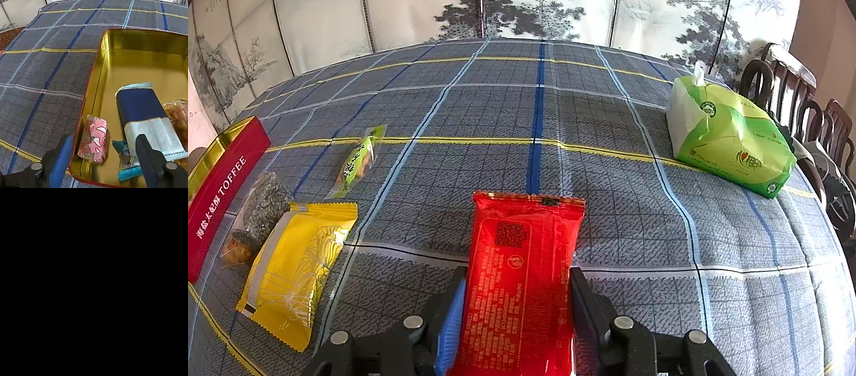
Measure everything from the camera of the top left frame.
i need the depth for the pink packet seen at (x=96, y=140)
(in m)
It's 0.153 m away.
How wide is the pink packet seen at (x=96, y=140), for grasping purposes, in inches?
Probably around 1.2 in.
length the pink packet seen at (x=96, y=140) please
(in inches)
My estimate is 2.0 in.
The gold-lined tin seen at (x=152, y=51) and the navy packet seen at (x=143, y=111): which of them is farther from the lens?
the gold-lined tin
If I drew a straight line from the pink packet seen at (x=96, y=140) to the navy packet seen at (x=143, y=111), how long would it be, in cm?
Roughly 6.2 cm in a straight line.
